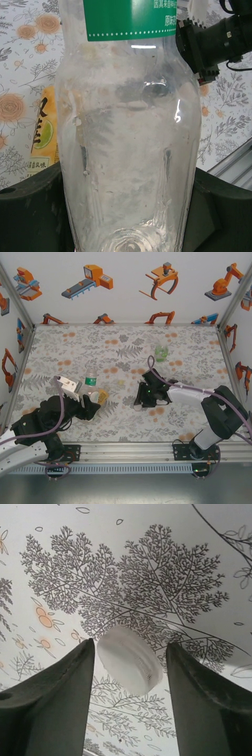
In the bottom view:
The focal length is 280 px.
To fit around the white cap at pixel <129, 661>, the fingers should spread 4.1 cm.
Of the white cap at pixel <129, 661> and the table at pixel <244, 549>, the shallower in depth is the table.
